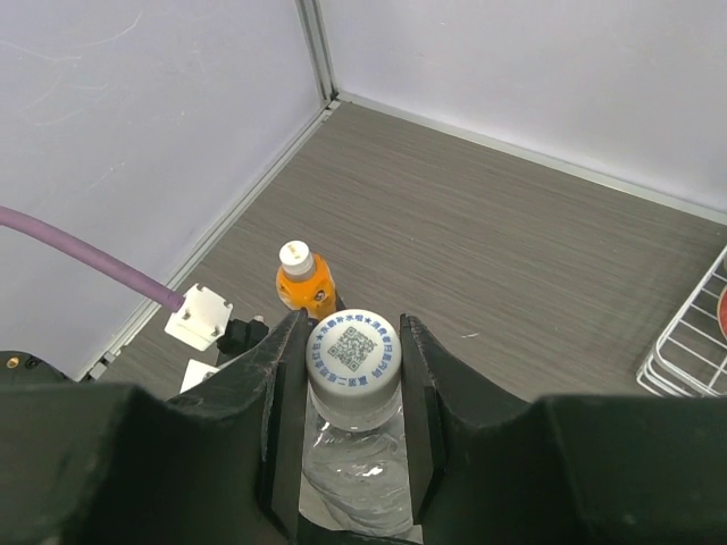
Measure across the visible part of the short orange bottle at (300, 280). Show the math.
Physical size ≈ 5.8 cm
Endpoints: (276, 280), (333, 280)
Size in pixels = 333 − 276 = 57 px
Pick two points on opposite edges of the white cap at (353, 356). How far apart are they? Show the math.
Physical size ≈ 3.3 cm
Endpoints: (348, 421), (357, 309)
Size in pixels = √((357 − 348)² + (421 − 309)²) = 112 px
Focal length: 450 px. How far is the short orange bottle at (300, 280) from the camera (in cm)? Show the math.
Distance = focal length × physical size ÷ size in pixels = 450 × 5.8 ÷ 57 = 45.8 cm
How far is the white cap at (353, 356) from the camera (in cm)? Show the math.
Distance = focal length × physical size ÷ size in pixels = 450 × 3.3 ÷ 112 = 13.3 cm
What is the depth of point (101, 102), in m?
0.553
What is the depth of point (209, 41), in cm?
64.5
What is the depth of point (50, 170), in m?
0.536
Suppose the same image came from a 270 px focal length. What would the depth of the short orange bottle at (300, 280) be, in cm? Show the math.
Distance = focal length × physical size ÷ size in pixels = 270 × 5.8 ÷ 57 = 27.5 cm
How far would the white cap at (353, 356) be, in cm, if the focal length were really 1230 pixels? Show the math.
Distance = focal length × physical size ÷ size in pixels = 1230 × 3.3 ÷ 112 = 36.2 cm
